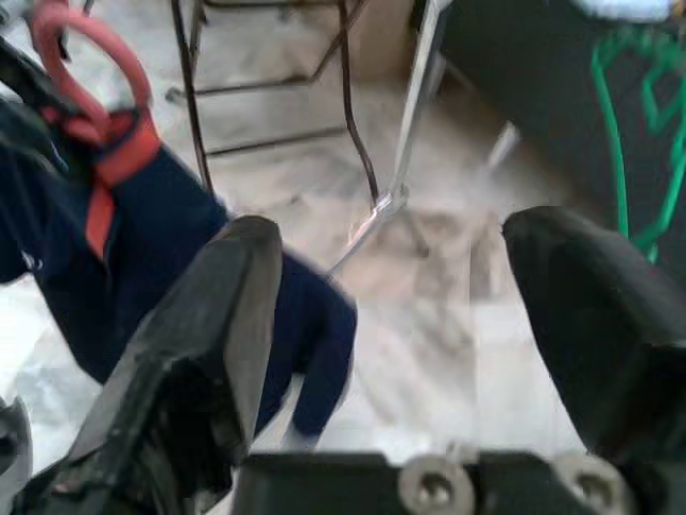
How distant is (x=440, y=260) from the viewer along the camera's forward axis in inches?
44.92

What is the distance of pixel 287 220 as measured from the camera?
1118 mm

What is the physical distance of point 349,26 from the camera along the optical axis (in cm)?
102.7

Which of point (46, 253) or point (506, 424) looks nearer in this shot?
point (46, 253)

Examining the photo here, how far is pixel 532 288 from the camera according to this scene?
89 millimetres

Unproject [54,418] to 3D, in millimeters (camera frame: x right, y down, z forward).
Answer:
(-528, 303, 781)

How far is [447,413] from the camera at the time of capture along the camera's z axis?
0.909 m

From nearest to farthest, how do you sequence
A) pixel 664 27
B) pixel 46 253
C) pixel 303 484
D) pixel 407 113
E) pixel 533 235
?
pixel 303 484, pixel 533 235, pixel 46 253, pixel 407 113, pixel 664 27

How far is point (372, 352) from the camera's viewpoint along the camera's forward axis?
95.5 cm

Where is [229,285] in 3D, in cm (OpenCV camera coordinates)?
(-1.7, 0.5, 6.5)

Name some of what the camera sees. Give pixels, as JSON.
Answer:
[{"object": "red hanger", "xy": [86, 54]}]

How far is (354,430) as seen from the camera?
0.854 meters

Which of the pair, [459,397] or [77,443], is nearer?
[77,443]

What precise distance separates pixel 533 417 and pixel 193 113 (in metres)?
1.028

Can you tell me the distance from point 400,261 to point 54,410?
80.1 cm

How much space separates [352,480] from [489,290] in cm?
113.7

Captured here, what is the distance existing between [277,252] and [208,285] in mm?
27

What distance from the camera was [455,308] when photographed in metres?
1.064
